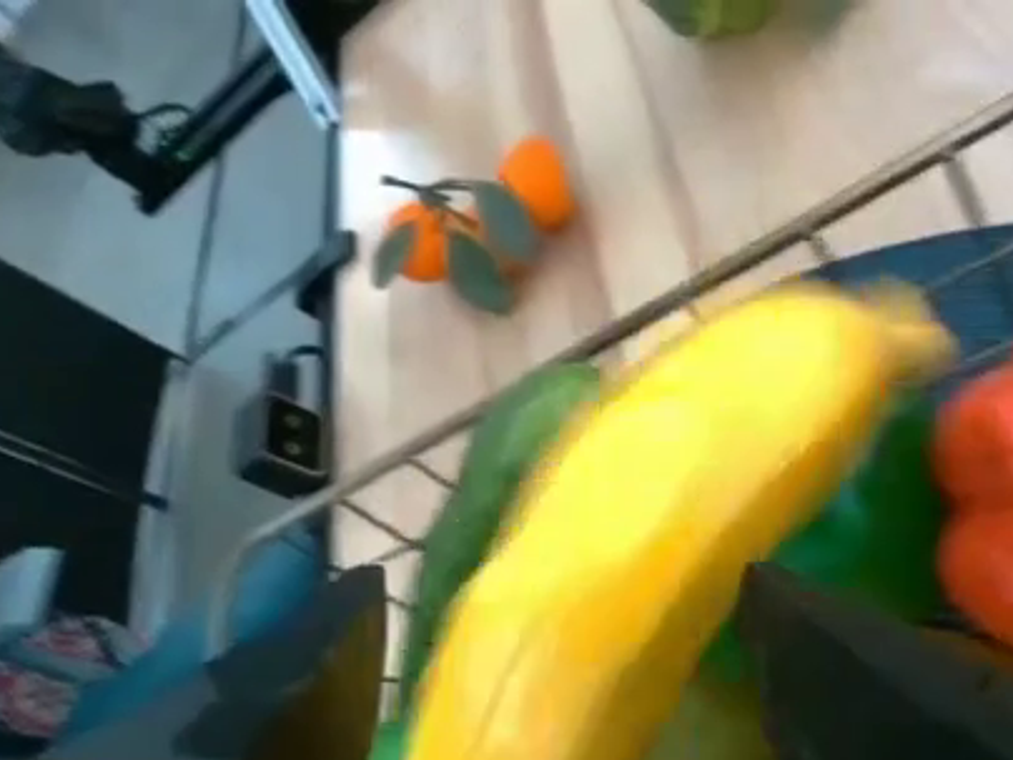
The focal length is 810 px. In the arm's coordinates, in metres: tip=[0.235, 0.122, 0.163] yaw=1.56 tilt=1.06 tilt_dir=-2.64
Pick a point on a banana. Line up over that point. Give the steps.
Banana: pixel (710, 452)
Going straight down, the gripper lands at: (563, 593)
Error right in the picture ≈ 0.020 m
Error up in the picture ≈ 0.018 m
Picture right, in the arm's axes = (cos(yaw), sin(yaw)) = (cos(1.56), sin(1.56)) = (0.011, 1.000)
Picture up, in the arm's axes = (-sin(yaw), cos(yaw)) = (-1.000, 0.011)
Move = error right · picture right + error up · picture up = 0.020 · (0.011, 1.000) + 0.018 · (-1.000, 0.011) = (-0.018, 0.020) m
Target = tip + move = (0.235, 0.122) + (-0.018, 0.020) = (0.217, 0.142) m
Distance to move = √((-0.018)² + 0.020²) = 0.027 m
Lined up before the move (within 0.02 m)? 0.027 ≥ 0.02, so no
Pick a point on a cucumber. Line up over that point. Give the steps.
Cucumber: pixel (525, 417)
Going straight down, the gripper lands at: (563, 593)
Error right in the picture ≈ -0.031 m
Error up in the picture ≈ 0.055 m
Picture right, in the arm's axes = (cos(yaw), sin(yaw)) = (cos(1.56), sin(1.56)) = (0.011, 1.000)
Picture up, in the arm's axes = (-sin(yaw), cos(yaw)) = (-1.000, 0.011)
Move = error right · picture right + error up · picture up = -0.031 · (0.011, 1.000) + 0.055 · (-1.000, 0.011) = (-0.055, -0.030) m
Target = tip + move = (0.235, 0.122) + (-0.055, -0.030) = (0.180, 0.092) m
Distance to move = √((-0.055)² + (-0.030)²) = 0.063 m
Lined up before the move (within 0.02 m)? 0.063 ≥ 0.02, so no
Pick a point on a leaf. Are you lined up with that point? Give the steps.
Leaf: pixel (475, 272)
Going straight down, the gripper lands at: (563, 593)
Error right in the picture ≈ -0.143 m
Error up in the picture ≈ 0.232 m
Picture right, in the arm's axes = (cos(yaw), sin(yaw)) = (cos(1.56), sin(1.56)) = (0.011, 1.000)
Picture up, in the arm's axes = (-sin(yaw), cos(yaw)) = (-1.000, 0.011)
Move = error right · picture right + error up · picture up = -0.143 · (0.011, 1.000) + 0.232 · (-1.000, 0.011) = (-0.234, -0.140) m
Target = tip + move = (0.235, 0.122) + (-0.234, -0.140) = (0.001, -0.018) m
Distance to move = √((-0.234)² + (-0.140)²) = 0.273 m
Lined up (within 0.02 m)? 0.273 ≥ 0.02, so no
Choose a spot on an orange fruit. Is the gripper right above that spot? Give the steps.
Orange fruit: pixel (532, 166)
Going straight down, the gripper lands at: (563, 593)
Error right in the picture ≈ -0.101 m
Error up in the picture ≈ 0.270 m
Picture right, in the arm's axes = (cos(yaw), sin(yaw)) = (cos(1.56), sin(1.56)) = (0.011, 1.000)
Picture up, in the arm's axes = (-sin(yaw), cos(yaw)) = (-1.000, 0.011)
Move = error right · picture right + error up · picture up = -0.101 · (0.011, 1.000) + 0.270 · (-1.000, 0.011) = (-0.271, -0.098) m
Target = tip + move = (0.235, 0.122) + (-0.271, -0.098) = (-0.036, 0.024) m
Distance to move = √((-0.271)² + (-0.098)²) = 0.288 m
Lined up (within 0.02 m)? 0.288 ≥ 0.02, so no
